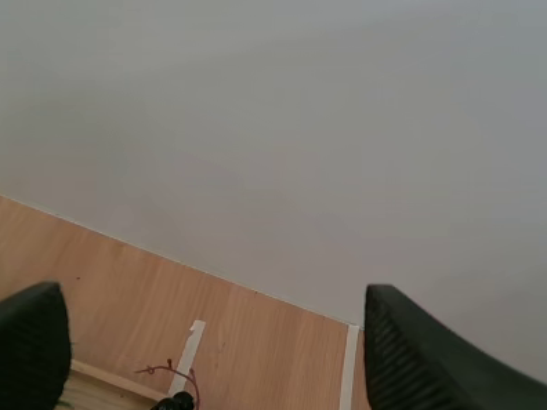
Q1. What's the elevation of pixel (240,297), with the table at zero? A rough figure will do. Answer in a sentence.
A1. Its height is 0 centimetres.

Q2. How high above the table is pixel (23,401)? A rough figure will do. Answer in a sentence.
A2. It's 39 centimetres up.

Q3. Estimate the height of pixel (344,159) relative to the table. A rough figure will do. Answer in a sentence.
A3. It's 22 centimetres up.

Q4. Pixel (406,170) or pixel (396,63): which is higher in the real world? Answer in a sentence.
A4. It's pixel (396,63).

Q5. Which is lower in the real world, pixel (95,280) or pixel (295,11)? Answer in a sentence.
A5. It's pixel (95,280).

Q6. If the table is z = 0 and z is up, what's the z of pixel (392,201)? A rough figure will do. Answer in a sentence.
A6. It's 19 centimetres up.

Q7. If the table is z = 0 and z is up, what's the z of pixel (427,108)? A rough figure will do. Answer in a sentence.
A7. It's 29 centimetres up.

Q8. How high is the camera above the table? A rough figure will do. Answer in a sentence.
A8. It's 50 centimetres up.

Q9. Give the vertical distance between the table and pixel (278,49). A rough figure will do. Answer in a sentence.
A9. It's 29 centimetres up.

